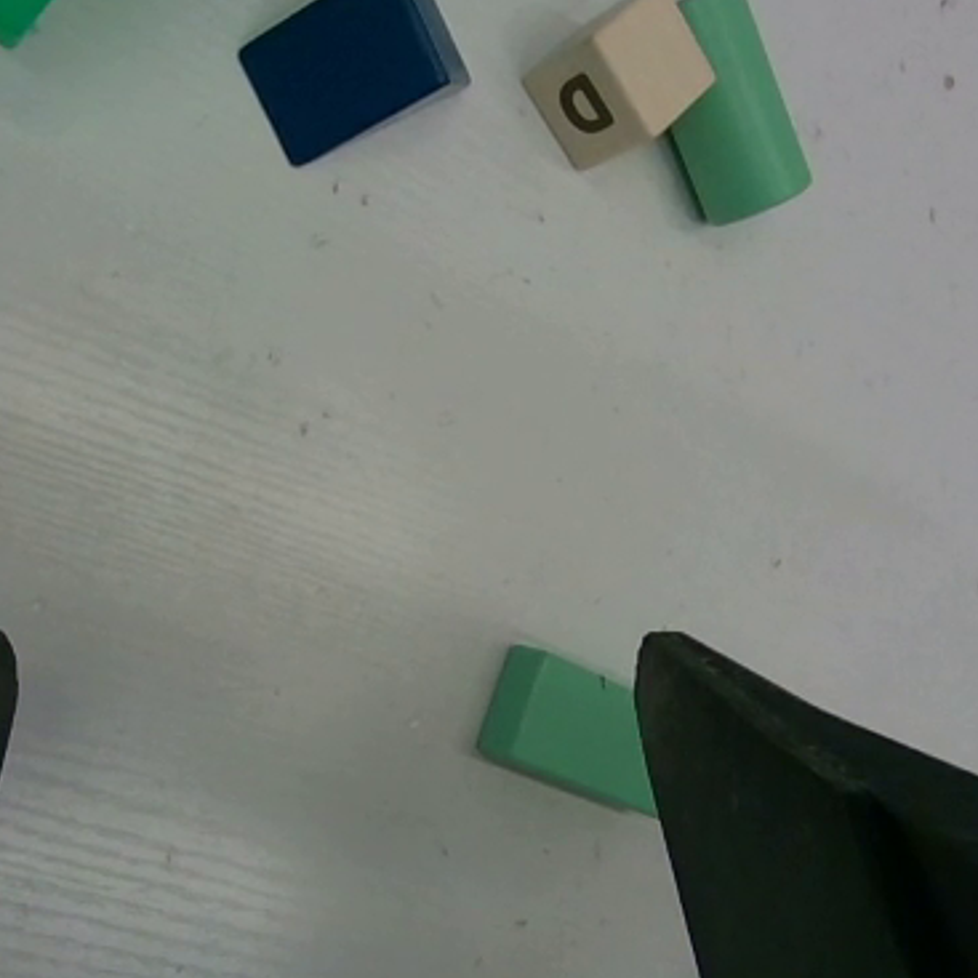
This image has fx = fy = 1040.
> Would the green rounded block at pixel (736, 139) be right of centre in a horizontally flipped copy of this image? Answer in JSON.
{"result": "no"}
> What sign is the green rounded block at pixel (736, 139)'s horizontal offset from centre if rightward counts as positive, positive or negative? Answer in JSON.
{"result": "positive"}
> Suppose the beige letter cube at pixel (635, 70) stays put and the dark blue block at pixel (363, 57) gets nudged toward it. Seen from the camera, does the dark blue block at pixel (363, 57) slide right or left? Answer in JSON.
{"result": "right"}
> With x counting up from the image's left edge, would assigning the dark blue block at pixel (363, 57)'s x to the beige letter cube at pixel (635, 70) by mistake give an x that is too small or too large? Answer in JSON.
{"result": "too small"}
